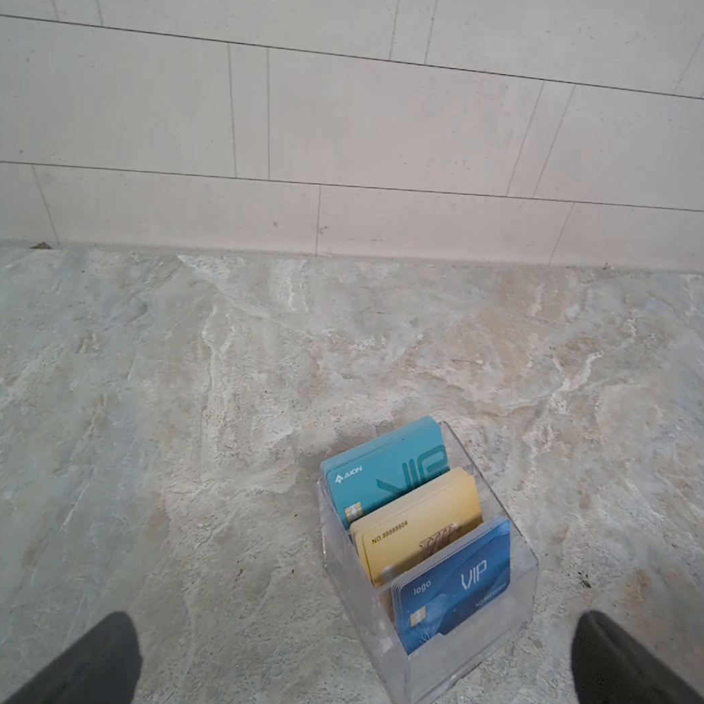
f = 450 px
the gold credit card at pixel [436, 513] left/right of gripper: right
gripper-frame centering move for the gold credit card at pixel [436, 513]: right 5.5 cm and down 11.0 cm
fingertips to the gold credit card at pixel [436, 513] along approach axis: 15.3 cm
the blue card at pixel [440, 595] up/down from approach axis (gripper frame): down 13.9 cm
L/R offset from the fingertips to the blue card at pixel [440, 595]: right 5.4 cm
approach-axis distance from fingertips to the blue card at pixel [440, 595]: 12.1 cm
